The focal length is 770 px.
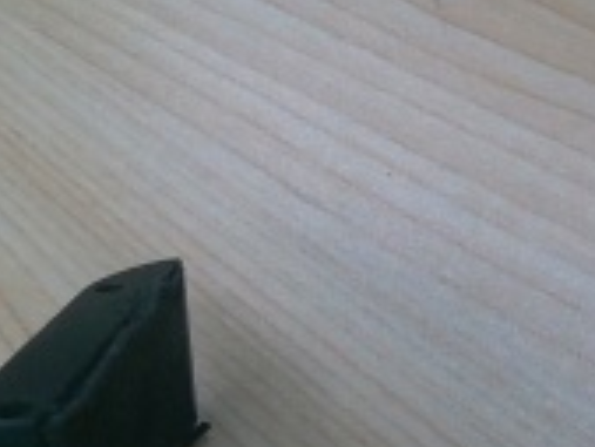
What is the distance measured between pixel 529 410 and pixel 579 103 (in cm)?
5.5

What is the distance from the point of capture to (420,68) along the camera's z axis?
0.437 feet

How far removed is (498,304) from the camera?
4.29 inches

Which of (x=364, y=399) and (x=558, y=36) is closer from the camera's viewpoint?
(x=364, y=399)

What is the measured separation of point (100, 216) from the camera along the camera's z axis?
12.5cm

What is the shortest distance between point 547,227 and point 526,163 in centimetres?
1.2

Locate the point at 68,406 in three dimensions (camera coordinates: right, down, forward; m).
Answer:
(-0.018, 0.015, 0.065)

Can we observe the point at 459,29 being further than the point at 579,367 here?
Yes

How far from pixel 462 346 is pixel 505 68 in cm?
5.3

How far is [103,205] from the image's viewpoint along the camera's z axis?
0.126 metres

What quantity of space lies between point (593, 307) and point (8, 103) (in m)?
0.103

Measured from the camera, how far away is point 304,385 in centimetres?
10.7

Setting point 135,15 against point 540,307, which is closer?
point 540,307

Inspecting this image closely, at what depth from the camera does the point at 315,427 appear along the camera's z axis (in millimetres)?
104

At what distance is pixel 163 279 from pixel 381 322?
3.6 centimetres

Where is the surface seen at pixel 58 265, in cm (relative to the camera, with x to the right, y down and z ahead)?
(-3.6, 0.7, 12.1)

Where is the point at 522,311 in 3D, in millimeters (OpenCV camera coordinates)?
(33, 13, 108)

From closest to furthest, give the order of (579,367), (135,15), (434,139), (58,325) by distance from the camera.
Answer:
(58,325)
(579,367)
(434,139)
(135,15)

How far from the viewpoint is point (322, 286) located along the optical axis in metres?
0.114

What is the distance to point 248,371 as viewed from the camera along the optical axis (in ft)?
0.358

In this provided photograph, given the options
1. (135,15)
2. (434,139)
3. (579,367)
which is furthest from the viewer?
(135,15)

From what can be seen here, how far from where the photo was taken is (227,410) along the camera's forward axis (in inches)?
4.20
